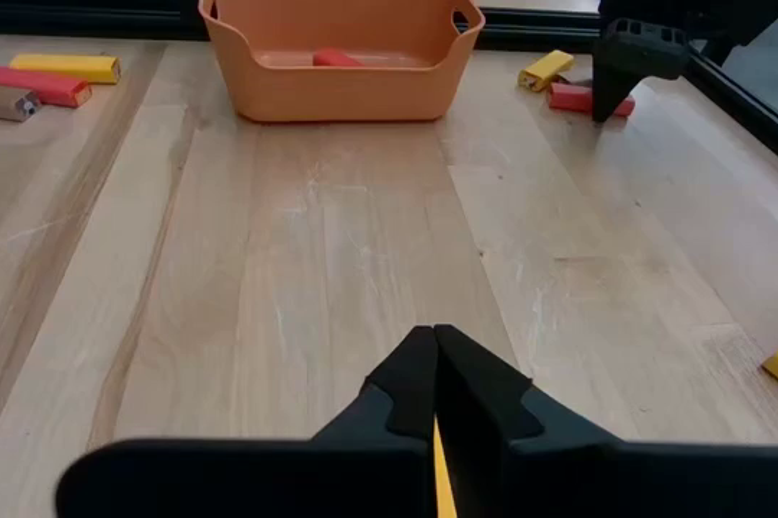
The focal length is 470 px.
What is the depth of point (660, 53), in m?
0.319
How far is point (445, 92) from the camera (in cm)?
36.2
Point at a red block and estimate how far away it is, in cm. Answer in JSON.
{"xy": [62, 91], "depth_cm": 34.9}
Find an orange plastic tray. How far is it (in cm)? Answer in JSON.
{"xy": [395, 35], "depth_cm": 43.6}
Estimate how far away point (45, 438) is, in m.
0.190
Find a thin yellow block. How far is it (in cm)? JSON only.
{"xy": [536, 76], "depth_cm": 43.4}
